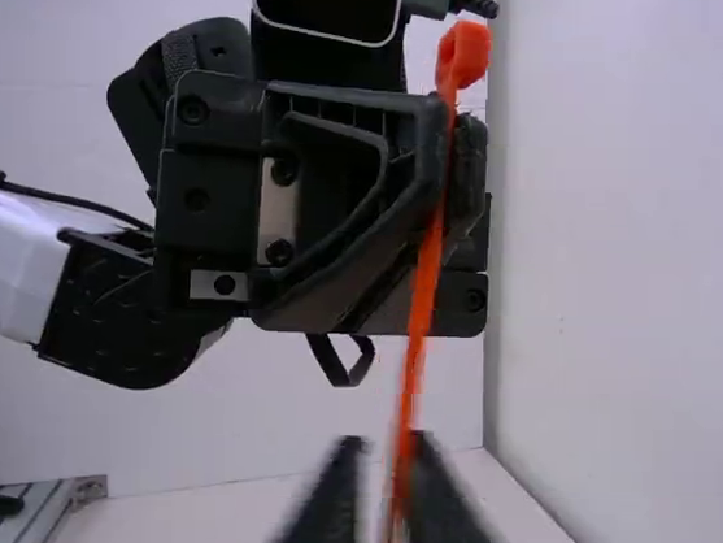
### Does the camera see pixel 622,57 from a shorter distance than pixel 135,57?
Yep.

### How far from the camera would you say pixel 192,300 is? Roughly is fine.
15 cm.

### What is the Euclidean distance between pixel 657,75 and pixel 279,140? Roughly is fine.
55 cm.

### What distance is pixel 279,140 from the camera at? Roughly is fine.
13 cm.

